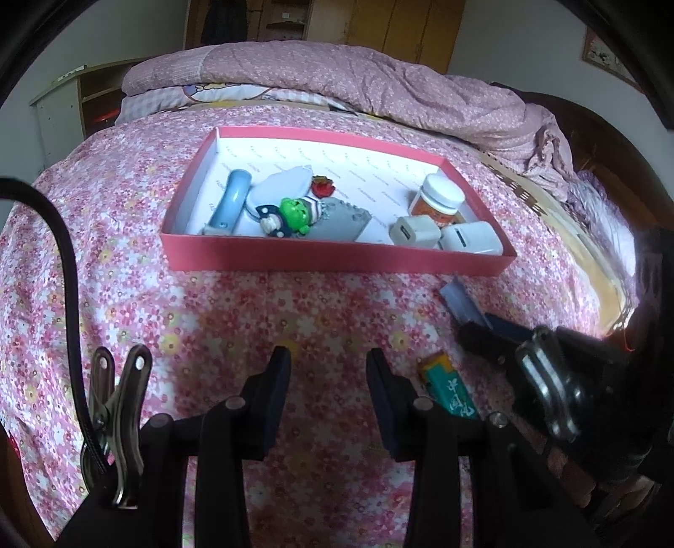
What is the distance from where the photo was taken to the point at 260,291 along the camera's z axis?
0.151m

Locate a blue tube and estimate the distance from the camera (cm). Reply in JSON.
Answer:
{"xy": [231, 201], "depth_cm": 17.0}

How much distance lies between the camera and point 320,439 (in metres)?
0.108

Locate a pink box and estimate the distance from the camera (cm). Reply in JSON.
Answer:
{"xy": [329, 255], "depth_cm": 15.4}

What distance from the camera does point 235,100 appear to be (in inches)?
21.70

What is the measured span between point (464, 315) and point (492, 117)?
2.351 ft

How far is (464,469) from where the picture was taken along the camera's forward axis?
4.14 inches

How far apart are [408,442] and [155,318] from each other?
14.1 cm

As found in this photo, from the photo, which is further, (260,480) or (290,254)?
(290,254)

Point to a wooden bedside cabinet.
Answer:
(80, 106)

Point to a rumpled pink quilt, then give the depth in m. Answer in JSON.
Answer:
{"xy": [379, 89], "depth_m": 0.571}

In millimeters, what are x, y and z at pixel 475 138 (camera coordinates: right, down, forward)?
(471, -468, 610)

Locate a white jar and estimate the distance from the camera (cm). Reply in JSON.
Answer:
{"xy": [438, 198], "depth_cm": 19.3}

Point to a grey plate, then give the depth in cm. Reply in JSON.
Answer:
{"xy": [337, 221], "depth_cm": 19.5}

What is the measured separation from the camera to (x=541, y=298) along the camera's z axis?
205 millimetres

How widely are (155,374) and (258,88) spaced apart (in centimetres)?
74.9

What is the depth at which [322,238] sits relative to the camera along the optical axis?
0.604 ft

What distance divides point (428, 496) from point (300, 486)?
7.6 cm

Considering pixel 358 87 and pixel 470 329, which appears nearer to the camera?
pixel 470 329

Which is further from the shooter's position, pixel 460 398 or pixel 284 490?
pixel 460 398

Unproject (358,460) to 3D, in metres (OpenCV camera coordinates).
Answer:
(0.016, 0.084, 0.105)

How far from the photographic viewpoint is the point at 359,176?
0.835 ft

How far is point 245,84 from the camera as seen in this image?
1.735ft
